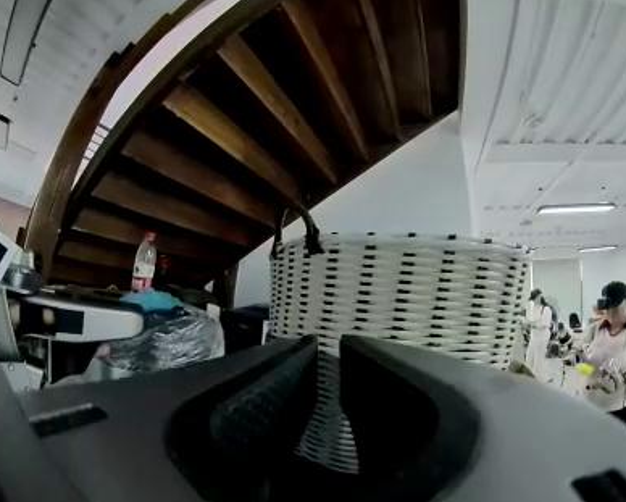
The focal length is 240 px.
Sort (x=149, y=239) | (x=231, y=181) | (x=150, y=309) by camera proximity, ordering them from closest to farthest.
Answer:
(x=150, y=309) → (x=149, y=239) → (x=231, y=181)

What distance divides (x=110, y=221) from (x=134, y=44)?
1044mm

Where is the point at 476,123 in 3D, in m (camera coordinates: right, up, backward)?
(1.156, 0.883, -1.351)

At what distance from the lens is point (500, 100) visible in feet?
3.579

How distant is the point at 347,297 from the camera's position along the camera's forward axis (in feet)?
0.812

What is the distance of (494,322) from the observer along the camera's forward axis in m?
0.206

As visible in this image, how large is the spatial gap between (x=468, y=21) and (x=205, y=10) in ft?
3.915

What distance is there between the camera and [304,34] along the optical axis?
2.373 feet

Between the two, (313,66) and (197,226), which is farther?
(197,226)

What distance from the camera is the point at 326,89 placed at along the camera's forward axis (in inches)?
39.36

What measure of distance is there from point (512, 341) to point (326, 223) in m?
1.550

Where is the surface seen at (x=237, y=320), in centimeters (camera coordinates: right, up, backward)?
(-39.4, -36.8, -125.4)

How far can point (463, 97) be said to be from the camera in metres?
1.158

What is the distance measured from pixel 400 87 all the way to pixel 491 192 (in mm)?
2227

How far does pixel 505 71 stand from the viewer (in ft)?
2.873

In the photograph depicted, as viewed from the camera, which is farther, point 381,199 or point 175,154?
point 381,199

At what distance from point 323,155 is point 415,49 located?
0.825 metres

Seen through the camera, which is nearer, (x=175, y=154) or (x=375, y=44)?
(x=375, y=44)

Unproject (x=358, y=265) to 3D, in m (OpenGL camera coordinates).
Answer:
(0.046, -0.015, -0.240)

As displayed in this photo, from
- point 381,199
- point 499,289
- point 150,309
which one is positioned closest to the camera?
point 499,289

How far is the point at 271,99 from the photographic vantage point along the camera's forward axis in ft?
3.145

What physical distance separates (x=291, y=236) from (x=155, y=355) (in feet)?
4.453

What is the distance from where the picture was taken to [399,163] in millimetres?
1579
